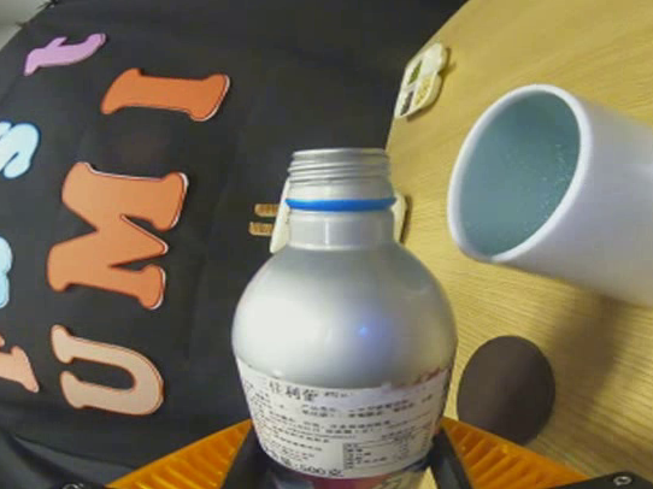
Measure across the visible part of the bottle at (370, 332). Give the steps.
Physical size ≈ 6.1 cm
Edges: (236, 367), (451, 312)
Apparent size = √((451 - 236)² + (367 - 312)²) = 222 px
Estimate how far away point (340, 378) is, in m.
0.091
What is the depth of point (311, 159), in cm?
9.4
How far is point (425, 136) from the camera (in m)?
0.411
